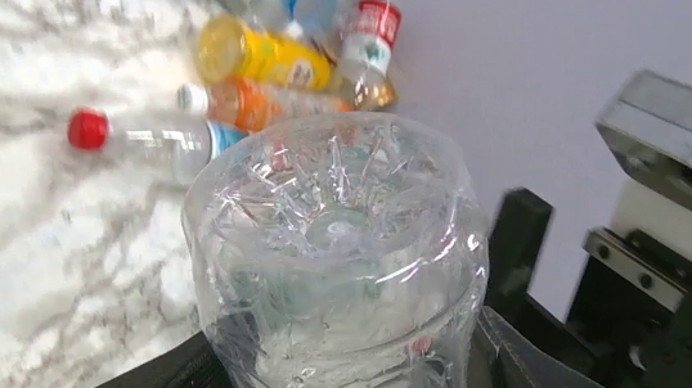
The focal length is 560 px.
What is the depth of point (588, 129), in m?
0.694
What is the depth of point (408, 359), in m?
0.121
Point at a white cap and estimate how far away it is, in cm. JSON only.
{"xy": [192, 91], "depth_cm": 51.4}
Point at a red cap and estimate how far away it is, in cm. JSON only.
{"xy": [89, 127], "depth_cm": 42.3}
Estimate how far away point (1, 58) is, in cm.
44.0
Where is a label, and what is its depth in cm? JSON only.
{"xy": [373, 28], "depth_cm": 70.9}
